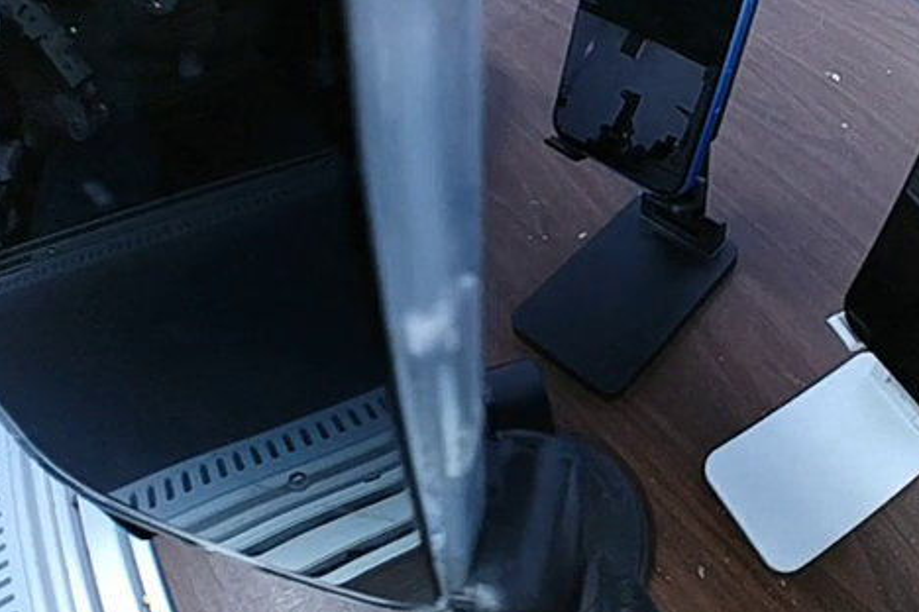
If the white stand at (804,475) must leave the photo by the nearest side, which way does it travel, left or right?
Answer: right
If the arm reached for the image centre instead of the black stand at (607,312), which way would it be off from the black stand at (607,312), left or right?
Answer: left
